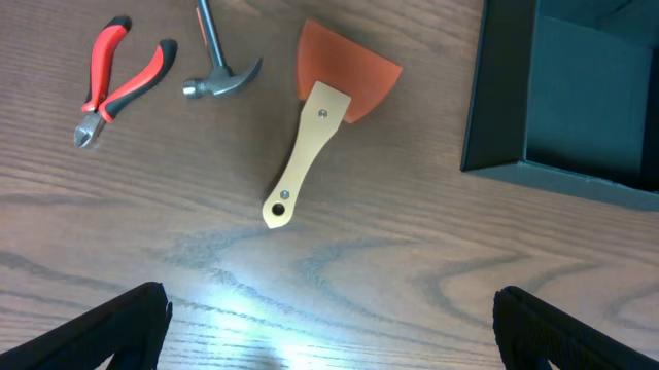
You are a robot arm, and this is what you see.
- planar gripper move to the hammer seen at column 222, row 81: Left by 9cm, then up by 3cm.
- the orange scraper seen at column 346, row 76 alignment move from the gripper's centerline: Right by 1cm, then up by 3cm.
- fingertips to the scraper handle seen at column 327, row 102: 21cm.
- the orange scraper seen at column 346, row 76 forward separation from the gripper tips along the gripper's pointing direction: 24cm.
